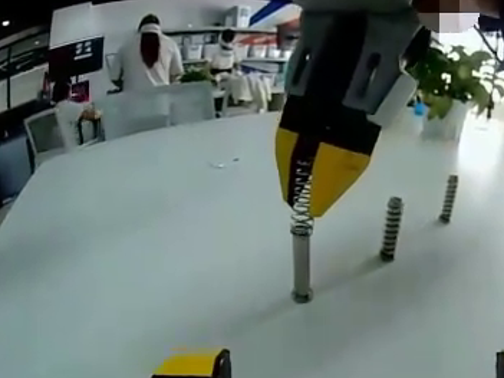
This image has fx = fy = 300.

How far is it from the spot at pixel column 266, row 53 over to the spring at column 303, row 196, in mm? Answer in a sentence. The spot at pixel column 266, row 53 and the spring at column 303, row 196 are 3862 mm apart.
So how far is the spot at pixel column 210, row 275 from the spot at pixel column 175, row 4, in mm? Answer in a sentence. The vector from the spot at pixel column 210, row 275 to the spot at pixel column 175, row 4 has a length of 3980 mm.
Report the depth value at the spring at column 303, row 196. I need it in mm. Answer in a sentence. The range from the camera to the spring at column 303, row 196 is 181 mm.
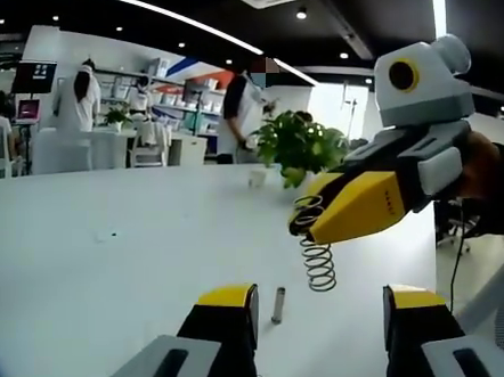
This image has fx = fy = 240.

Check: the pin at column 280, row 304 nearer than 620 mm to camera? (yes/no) Yes.
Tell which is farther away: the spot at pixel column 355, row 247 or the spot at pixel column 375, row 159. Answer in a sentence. Seen from the camera, of the spot at pixel column 355, row 247 and the spot at pixel column 375, row 159 the further one is the spot at pixel column 355, row 247.
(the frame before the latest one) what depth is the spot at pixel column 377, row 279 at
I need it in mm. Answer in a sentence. The spot at pixel column 377, row 279 is at a depth of 230 mm.
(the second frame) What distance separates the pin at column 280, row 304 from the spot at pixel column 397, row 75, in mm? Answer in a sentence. Between the pin at column 280, row 304 and the spot at pixel column 397, row 75, the distance is 288 mm.
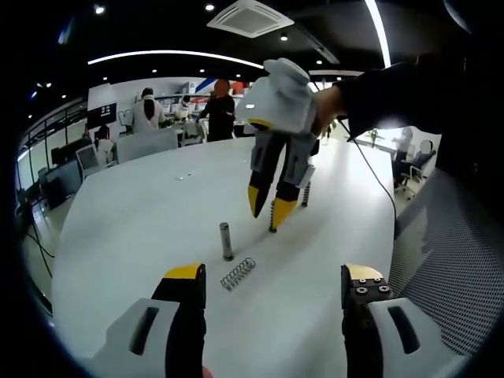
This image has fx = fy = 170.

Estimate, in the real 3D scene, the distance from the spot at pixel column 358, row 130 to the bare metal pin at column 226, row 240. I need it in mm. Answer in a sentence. The straight-line distance between the spot at pixel column 358, row 130 and the bare metal pin at column 226, row 240 is 244 mm.
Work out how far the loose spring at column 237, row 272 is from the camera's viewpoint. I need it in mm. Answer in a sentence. Measured from the camera, the loose spring at column 237, row 272 is 201 mm away.
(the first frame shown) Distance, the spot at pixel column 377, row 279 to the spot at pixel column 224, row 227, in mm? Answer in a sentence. Going straight from the spot at pixel column 377, row 279 to the spot at pixel column 224, row 227 covers 176 mm.
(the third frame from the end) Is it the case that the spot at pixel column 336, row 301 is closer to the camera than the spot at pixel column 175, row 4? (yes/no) Yes.
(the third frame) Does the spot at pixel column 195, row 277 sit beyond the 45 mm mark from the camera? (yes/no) Yes.
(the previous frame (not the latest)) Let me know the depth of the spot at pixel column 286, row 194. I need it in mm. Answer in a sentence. From where the picture was taken, the spot at pixel column 286, row 194 is about 974 mm away.
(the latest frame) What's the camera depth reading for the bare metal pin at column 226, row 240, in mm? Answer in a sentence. The bare metal pin at column 226, row 240 has a depth from the camera of 201 mm.
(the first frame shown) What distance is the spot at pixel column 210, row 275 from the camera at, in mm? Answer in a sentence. The spot at pixel column 210, row 275 is at a depth of 258 mm.
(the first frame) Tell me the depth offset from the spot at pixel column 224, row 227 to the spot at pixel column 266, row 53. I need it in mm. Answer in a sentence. From the camera, the spot at pixel column 266, row 53 is more distant than the spot at pixel column 224, row 227 by 3297 mm.
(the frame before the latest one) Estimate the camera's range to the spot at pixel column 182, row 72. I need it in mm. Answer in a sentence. The spot at pixel column 182, row 72 has a depth from the camera of 3625 mm.
